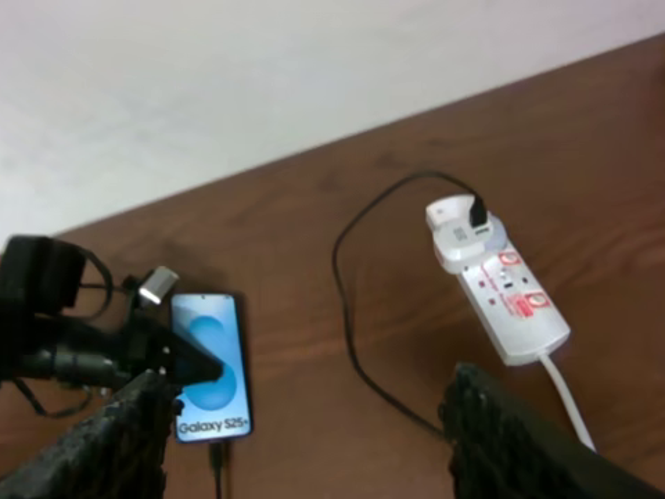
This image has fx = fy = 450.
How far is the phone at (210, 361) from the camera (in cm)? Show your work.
Actual size ≈ 15.1 cm
Endpoints: (208, 294), (214, 440)
Apparent size = √((214 − 208)² + (440 − 294)²) = 146 px
Distance = focal length × actual size ÷ apparent size = 450 × 15.1 ÷ 146 = 46.5 cm
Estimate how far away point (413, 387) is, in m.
0.432
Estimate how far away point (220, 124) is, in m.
0.635
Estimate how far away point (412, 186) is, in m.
0.592
